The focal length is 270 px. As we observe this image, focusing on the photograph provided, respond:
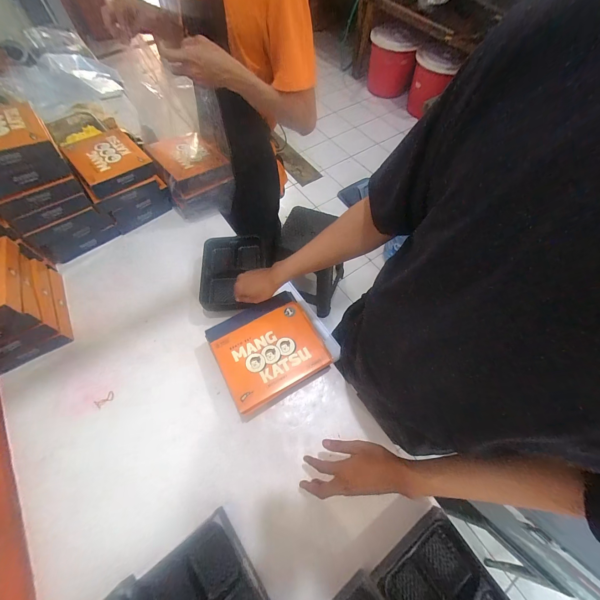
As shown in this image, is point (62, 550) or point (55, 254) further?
point (55, 254)

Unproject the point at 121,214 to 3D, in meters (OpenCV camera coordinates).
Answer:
(-0.534, -0.254, 0.807)

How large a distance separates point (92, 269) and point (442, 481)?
37.95 inches

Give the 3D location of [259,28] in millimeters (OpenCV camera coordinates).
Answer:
(-109, -727, 721)

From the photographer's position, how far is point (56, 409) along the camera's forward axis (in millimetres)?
597

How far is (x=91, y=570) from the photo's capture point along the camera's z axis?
0.475 meters

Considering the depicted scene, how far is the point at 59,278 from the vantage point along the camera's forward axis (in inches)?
29.34

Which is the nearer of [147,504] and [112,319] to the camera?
[147,504]

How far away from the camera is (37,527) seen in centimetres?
49.5

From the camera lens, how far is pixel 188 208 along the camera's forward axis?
82.3 centimetres

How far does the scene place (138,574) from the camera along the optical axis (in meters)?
0.473

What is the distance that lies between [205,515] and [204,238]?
28.59 inches

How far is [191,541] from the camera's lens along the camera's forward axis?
19.49 inches

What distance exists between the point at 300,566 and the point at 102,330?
672mm

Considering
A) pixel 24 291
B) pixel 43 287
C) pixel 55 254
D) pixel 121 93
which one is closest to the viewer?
pixel 24 291

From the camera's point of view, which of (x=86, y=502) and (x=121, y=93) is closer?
(x=86, y=502)

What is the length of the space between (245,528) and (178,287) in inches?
23.58

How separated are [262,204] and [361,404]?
2.448 feet

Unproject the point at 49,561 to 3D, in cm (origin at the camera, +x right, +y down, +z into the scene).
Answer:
(-44.4, 46.4, 47.8)

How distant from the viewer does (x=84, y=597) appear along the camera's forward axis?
462 millimetres

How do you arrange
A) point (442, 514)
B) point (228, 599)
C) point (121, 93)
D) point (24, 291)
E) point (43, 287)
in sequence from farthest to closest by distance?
point (121, 93) > point (43, 287) > point (24, 291) > point (442, 514) > point (228, 599)

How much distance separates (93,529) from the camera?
0.493 m

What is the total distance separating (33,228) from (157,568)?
31.84 inches
